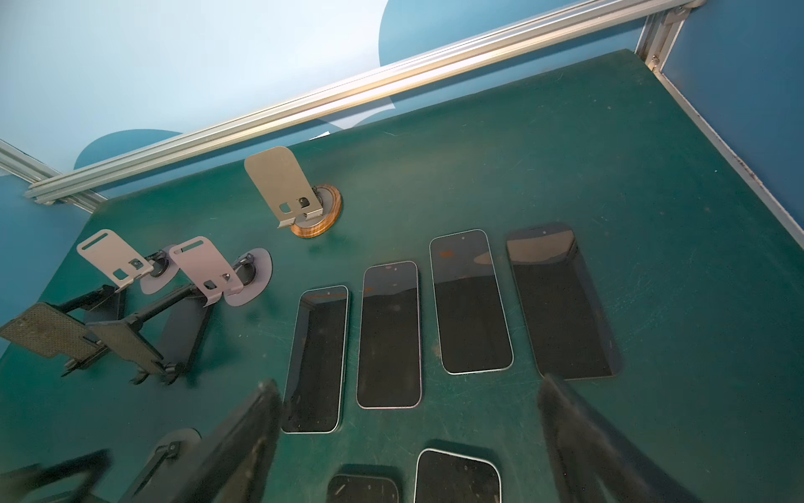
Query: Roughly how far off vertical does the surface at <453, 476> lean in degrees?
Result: 89 degrees.
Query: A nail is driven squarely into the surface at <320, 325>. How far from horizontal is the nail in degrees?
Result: 89 degrees.
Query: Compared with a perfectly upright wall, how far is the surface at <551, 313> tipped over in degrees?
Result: 89 degrees.
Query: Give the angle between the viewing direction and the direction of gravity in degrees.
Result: 33 degrees.
